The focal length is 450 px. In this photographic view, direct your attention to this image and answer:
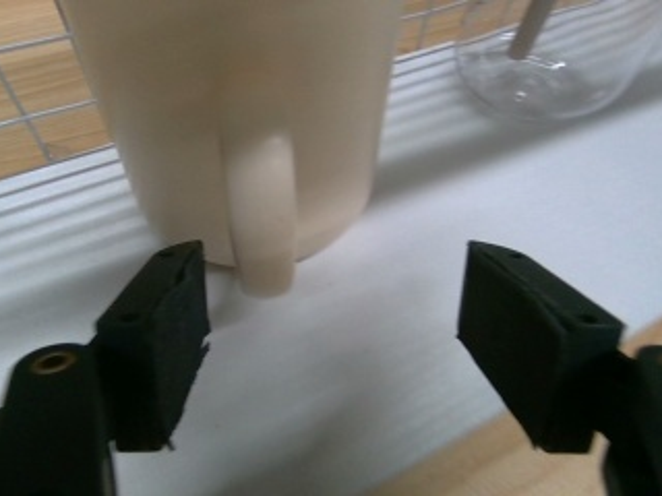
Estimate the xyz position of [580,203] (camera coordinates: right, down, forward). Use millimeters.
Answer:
(91, -16, 174)

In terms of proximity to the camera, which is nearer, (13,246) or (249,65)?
(249,65)

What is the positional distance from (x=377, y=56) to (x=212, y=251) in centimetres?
7.2

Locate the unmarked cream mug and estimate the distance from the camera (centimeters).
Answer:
[238, 114], 7.2 centimeters

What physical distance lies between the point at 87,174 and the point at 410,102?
0.450 ft

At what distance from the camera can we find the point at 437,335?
0.458 ft

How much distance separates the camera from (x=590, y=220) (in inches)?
6.71

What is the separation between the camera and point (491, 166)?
0.595ft

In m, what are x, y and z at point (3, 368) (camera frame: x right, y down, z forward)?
(-0.095, 0.035, 0.121)

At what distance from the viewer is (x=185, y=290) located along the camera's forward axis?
0.267ft

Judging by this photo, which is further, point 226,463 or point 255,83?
point 226,463

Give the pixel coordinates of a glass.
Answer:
(563, 50)

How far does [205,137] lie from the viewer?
95 millimetres

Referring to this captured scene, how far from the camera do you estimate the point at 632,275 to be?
15.8 centimetres

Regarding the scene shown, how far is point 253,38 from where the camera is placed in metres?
0.079

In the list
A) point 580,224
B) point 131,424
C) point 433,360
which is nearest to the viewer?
point 131,424

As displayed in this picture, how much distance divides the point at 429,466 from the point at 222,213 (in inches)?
3.69

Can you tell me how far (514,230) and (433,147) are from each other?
0.151 ft

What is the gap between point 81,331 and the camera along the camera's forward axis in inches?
5.10
